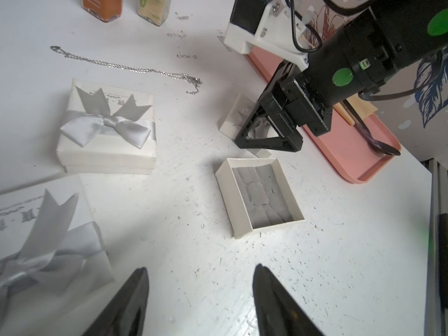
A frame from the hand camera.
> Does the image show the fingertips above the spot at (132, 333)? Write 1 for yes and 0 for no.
1
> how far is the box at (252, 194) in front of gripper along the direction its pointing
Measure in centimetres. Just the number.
10.5
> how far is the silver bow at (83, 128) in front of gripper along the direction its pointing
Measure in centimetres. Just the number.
8.2
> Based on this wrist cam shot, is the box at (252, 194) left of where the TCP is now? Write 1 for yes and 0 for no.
0
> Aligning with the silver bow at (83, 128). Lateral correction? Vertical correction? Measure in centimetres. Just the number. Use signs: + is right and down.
(-9.1, -4.6)
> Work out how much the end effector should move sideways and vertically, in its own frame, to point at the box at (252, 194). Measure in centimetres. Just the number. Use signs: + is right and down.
(5.4, 2.8)
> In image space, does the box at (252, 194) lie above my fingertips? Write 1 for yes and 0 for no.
1
